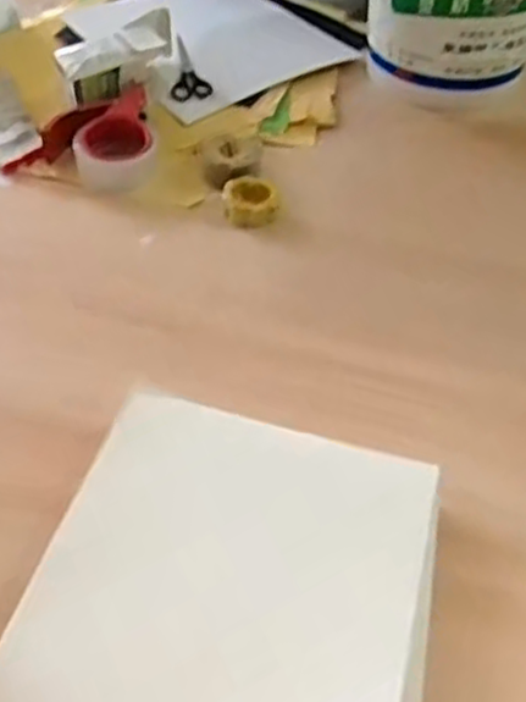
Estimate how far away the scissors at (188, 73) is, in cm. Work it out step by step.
Edge pixels: (176, 37), (212, 94)
True span parallel to the image plane ≈ 9.1 cm
Span in pixels = √((212 − 176)² + (94 − 37)²) = 67 px
Focal length ≈ 870 px
Distance from the camera = focal length × true span / span in pixels = 870 × 9.1 / 67 = 118.2 cm
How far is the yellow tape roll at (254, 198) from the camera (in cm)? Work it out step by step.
Edge pixels: (221, 201), (279, 201)
True span parallel to the image plane ≈ 6.6 cm
Span in pixels = 279 − 221 = 58 px
Distance from the camera = focal length × true span / span in pixels = 870 × 6.6 / 58 = 99.0 cm
